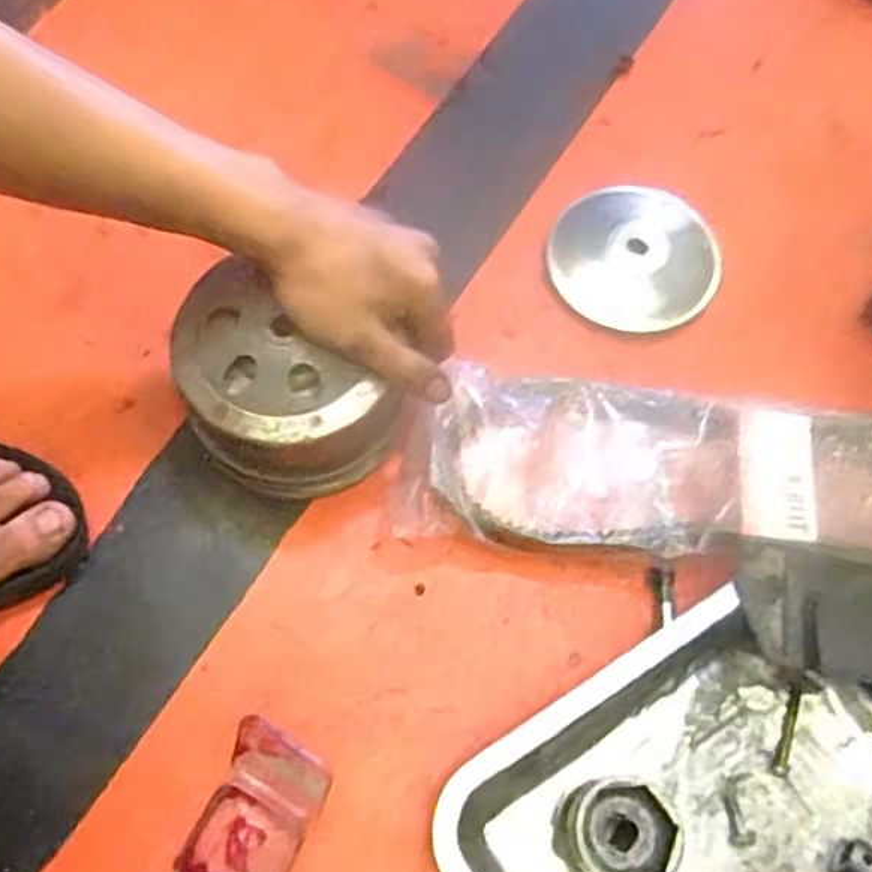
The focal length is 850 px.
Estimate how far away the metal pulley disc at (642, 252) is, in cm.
57.3
